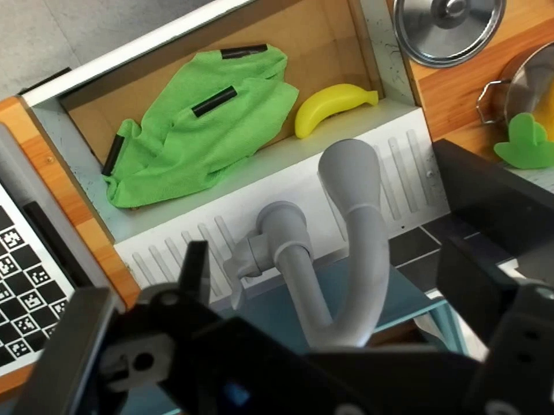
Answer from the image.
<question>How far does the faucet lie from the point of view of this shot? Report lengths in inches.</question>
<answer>approx. 9.1 inches</answer>
